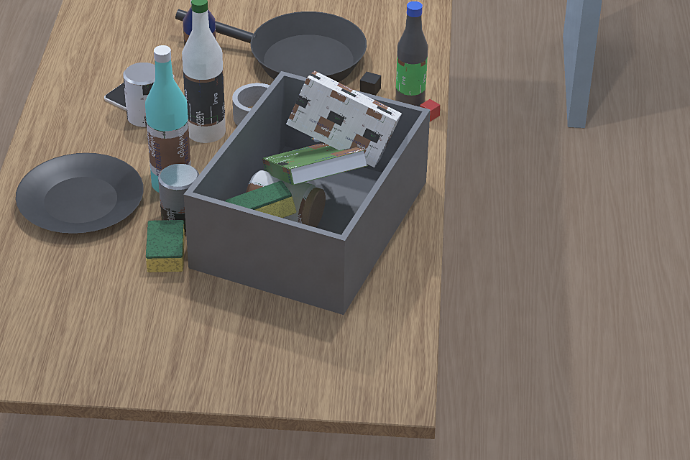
| depth of the can located at <138, 91> | 3.20 m |
| farther of the spot at <223, 231> and the cube located at <370, 83> | the cube located at <370, 83> |
| camera range to the spot at <271, 443> | 3.68 m |
| the bottle located at <166, 118> z-depth | 2.99 m |
| the spot at <410, 21> depth estimate | 3.19 m |
| the can located at <138, 91> / the cube located at <370, 83> distance | 0.47 m |
